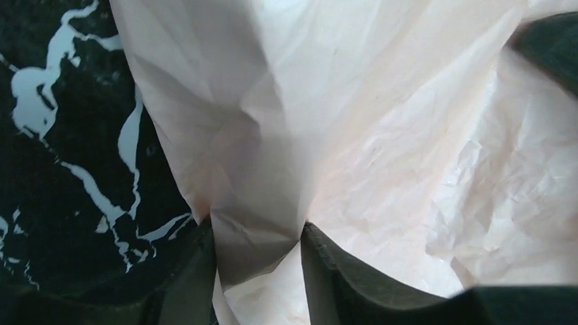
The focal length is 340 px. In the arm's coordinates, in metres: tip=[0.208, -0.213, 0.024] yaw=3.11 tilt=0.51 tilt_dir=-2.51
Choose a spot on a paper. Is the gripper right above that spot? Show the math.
Paper: pixel (354, 114)
Going straight down, the gripper lands at: (257, 229)
Gap right in the picture ≈ 0.037 m
Gap up in the picture ≈ 0.049 m
Picture right, in the arm's axes = (cos(yaw), sin(yaw)) = (cos(3.11), sin(3.11)) = (-1.000, 0.032)
Picture up, in the arm's axes = (-sin(yaw), cos(yaw)) = (-0.032, -1.000)
Move = gap right × picture right + gap up × picture up = 0.037 × (-1.000, 0.032) + 0.049 × (-0.032, -1.000) = (-0.039, -0.048) m
New position = tip + move = (0.208, -0.213) + (-0.039, -0.048) = (0.169, -0.261) m
Length of the move = √((-0.039)² + (-0.048)²) = 0.062 m
Lined up (within 0.02 m)? 0.062 ≥ 0.02, so no
